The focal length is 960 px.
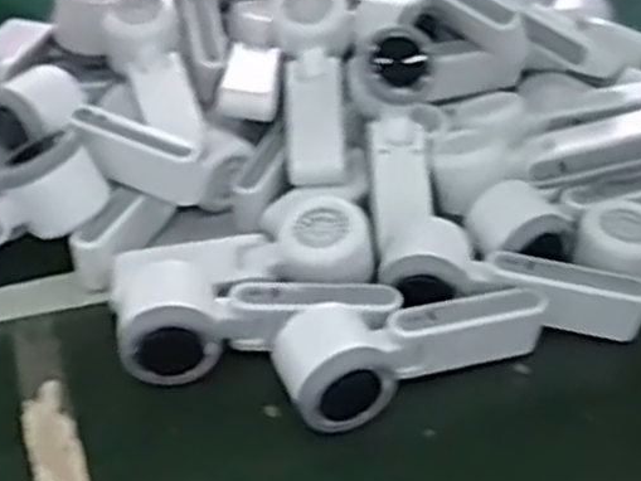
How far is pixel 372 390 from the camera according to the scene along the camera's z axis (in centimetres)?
54.5

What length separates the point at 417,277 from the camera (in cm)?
59.7

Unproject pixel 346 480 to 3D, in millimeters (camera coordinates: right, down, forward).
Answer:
(14, 130, 524)

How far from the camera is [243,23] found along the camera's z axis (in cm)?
77.5

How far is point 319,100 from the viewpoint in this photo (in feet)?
2.274

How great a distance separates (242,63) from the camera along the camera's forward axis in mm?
738

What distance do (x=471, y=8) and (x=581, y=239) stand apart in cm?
20.1

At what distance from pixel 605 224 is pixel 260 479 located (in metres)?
0.279

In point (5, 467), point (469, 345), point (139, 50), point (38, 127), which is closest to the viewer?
point (5, 467)

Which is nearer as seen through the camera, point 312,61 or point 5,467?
point 5,467

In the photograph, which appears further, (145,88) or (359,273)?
(145,88)

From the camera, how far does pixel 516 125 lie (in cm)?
68.9

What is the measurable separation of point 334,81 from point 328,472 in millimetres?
299

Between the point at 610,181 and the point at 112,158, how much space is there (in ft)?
1.109

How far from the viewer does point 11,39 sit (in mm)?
758

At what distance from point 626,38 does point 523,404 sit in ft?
1.249

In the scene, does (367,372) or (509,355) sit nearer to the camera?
(367,372)

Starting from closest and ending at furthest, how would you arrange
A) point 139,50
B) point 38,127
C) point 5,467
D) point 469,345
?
point 5,467 < point 469,345 < point 38,127 < point 139,50

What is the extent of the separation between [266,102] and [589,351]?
0.922ft

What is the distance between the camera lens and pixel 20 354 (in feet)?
1.909

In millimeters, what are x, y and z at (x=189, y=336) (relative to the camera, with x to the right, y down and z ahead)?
(-77, 57, 563)

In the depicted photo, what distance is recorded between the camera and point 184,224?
0.693 m

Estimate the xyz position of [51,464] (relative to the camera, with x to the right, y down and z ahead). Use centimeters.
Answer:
(-14.8, 12.3, 52.8)
